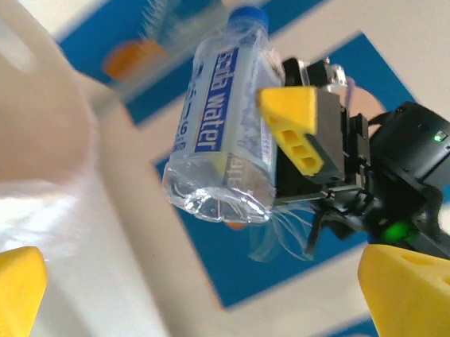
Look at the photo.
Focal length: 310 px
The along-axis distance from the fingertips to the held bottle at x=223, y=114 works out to 0.098 m.
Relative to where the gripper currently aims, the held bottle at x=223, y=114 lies 0.013 m right and 0.011 m up.
